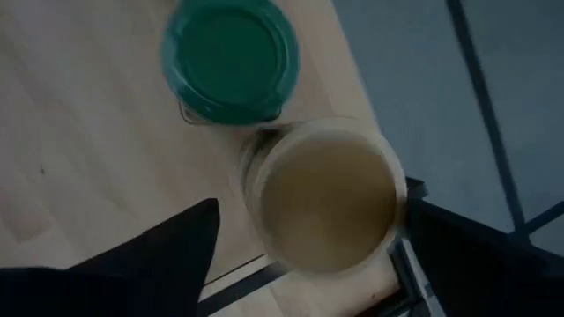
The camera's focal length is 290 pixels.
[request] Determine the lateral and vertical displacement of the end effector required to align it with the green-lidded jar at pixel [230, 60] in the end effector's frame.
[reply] Left by 2.8 centimetres, then up by 5.3 centimetres
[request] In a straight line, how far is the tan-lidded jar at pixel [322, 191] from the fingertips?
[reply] 1.1 centimetres
